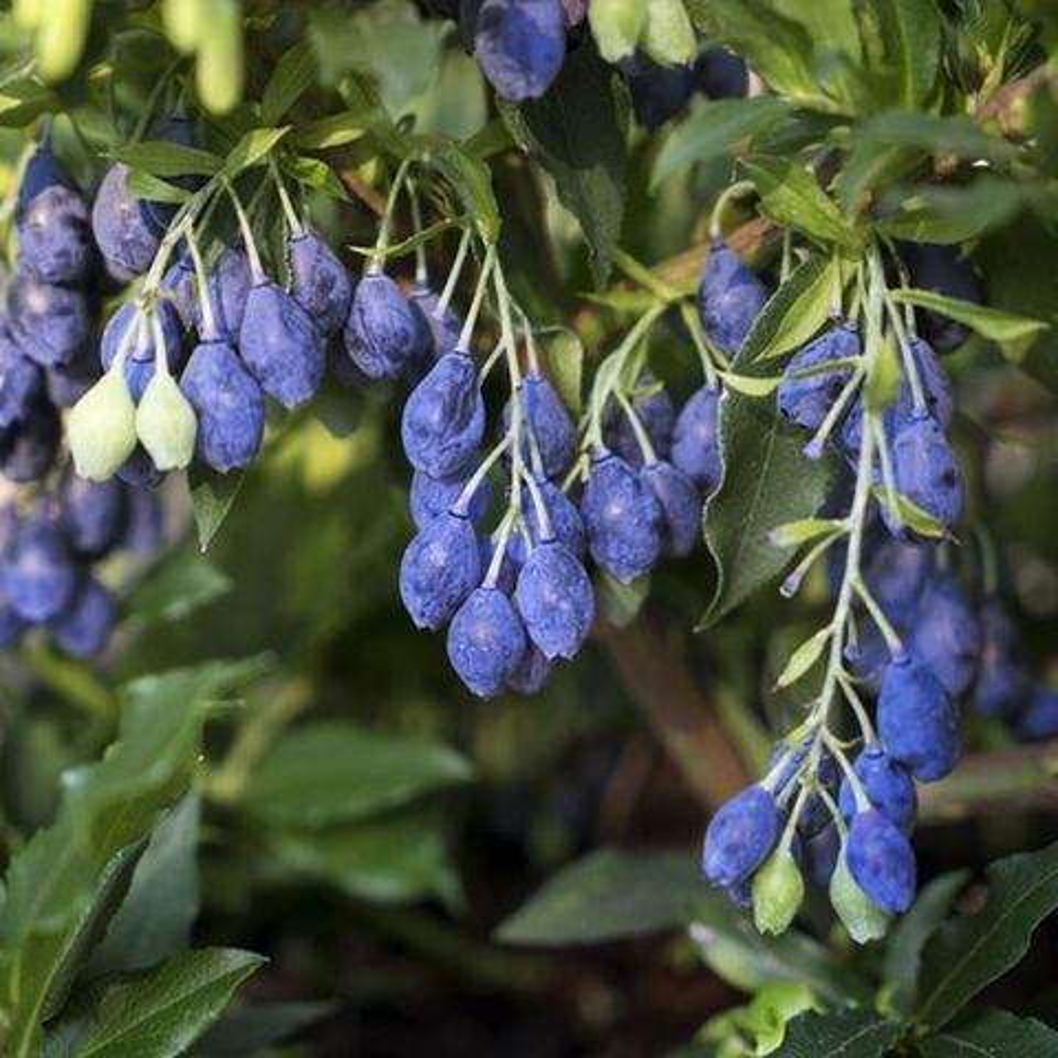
What's the camera's distance to the pale green berry at column 102, row 428? A rough figure will do.
=> Around 24 centimetres.
Camera-to-green leaf at column 761, row 466 range? A rough figure will do.
=> The camera is 25 centimetres from the green leaf at column 761, row 466.
Quick one: depth of the blue berry at column 620, row 519? A rough figure will do.
=> It's 25 centimetres away.
Determine whether the spot at column 89, row 519 is positioned at a distance of less than 22 centimetres from the camera.
=> No.
What is the direct line distance between the pale green berry at column 102, row 428 and the green leaf at column 761, row 466? A rough figure will do.
=> About 5 centimetres.
Is the spot at column 534, row 543 less than 40 centimetres out from the lens?
=> Yes.
I want to know how far the spot at column 1041, row 258 is from the camera. A rough figure will do.
=> I'd say 25 centimetres.
